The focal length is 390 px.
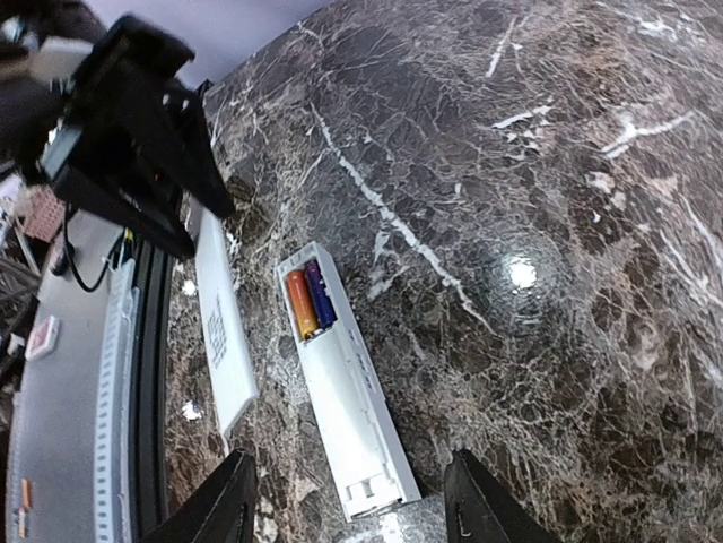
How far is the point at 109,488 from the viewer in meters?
0.26

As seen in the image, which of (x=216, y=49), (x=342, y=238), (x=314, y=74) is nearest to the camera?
(x=342, y=238)

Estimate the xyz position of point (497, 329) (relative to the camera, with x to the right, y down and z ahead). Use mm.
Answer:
(68, 26, 169)

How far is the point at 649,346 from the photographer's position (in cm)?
12.7

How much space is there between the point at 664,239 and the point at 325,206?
210 mm

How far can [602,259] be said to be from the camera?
154mm

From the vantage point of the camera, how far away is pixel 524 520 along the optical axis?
5.8 cm

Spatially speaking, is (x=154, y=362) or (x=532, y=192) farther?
(x=154, y=362)

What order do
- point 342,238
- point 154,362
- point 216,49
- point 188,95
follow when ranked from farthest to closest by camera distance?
1. point 216,49
2. point 154,362
3. point 342,238
4. point 188,95

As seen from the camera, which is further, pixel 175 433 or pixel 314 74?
pixel 314 74

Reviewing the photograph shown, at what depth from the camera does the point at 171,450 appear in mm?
243

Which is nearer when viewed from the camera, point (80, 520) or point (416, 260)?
point (416, 260)

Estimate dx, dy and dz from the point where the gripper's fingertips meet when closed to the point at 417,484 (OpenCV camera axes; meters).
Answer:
(0.030, 0.044, 0.062)

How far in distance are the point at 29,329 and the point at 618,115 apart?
36.23 inches

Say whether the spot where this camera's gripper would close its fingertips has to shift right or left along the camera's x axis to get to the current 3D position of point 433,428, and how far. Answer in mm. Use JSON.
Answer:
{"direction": "right", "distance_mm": 37}

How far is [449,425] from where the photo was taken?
0.527 ft

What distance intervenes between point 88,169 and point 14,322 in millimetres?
753

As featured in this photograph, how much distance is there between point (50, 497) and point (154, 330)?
11.16 inches

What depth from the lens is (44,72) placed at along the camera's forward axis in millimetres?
126

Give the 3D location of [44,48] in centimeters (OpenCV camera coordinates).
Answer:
(-14.3, -10.5, 12.0)

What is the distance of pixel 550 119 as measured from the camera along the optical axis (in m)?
0.20

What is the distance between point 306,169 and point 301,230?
0.199 ft

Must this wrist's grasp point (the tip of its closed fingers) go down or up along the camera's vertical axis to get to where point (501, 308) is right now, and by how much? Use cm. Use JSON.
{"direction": "up", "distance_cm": 3.5}

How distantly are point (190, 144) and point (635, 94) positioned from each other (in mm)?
260

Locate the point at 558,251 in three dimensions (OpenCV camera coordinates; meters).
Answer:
(0.100, -0.010, 0.168)

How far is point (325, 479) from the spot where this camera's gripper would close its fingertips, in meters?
0.10

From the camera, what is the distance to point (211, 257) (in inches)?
6.17
